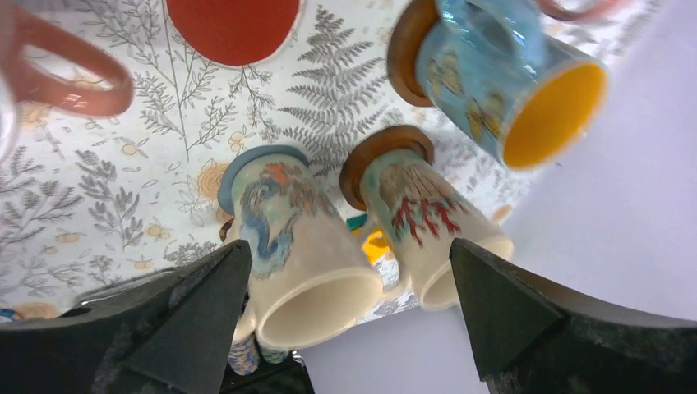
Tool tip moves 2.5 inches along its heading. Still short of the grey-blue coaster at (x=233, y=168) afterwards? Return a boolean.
True

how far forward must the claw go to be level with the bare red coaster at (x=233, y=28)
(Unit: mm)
Close to 153 millimetres.

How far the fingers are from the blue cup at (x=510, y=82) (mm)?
Something like 148 millimetres.

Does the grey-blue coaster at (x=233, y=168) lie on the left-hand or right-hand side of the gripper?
The answer is left.

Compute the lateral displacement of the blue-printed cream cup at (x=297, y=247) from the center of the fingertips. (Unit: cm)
Best guess: 3.5 centimetres to the left.

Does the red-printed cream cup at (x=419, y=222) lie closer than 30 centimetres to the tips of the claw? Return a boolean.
True

